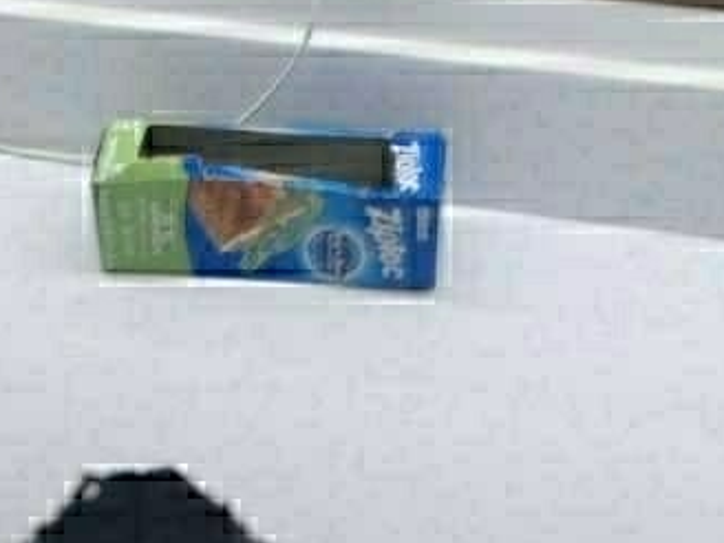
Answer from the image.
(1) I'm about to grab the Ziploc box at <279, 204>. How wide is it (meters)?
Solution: 0.072
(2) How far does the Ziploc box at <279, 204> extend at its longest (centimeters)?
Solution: 16.6
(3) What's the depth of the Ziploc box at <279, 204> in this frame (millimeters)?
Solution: 681
